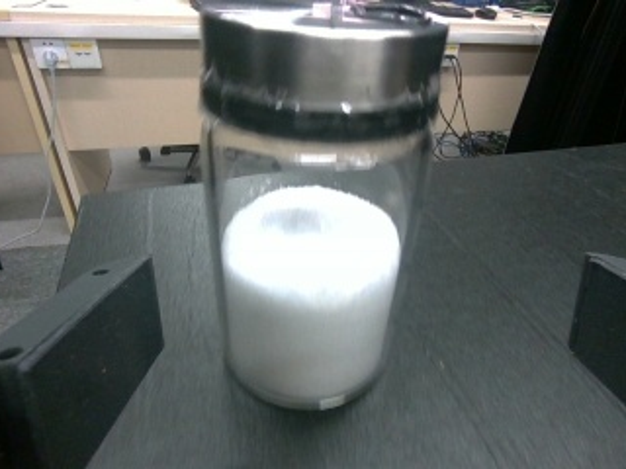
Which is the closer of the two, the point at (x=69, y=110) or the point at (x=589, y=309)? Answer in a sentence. Checking the point at (x=69, y=110) against the point at (x=589, y=309), the one with less depth is the point at (x=589, y=309).
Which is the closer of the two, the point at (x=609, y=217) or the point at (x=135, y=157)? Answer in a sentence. Checking the point at (x=609, y=217) against the point at (x=135, y=157), the one with less depth is the point at (x=609, y=217).
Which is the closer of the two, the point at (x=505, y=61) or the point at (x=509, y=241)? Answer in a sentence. Checking the point at (x=505, y=61) against the point at (x=509, y=241), the one with less depth is the point at (x=509, y=241).
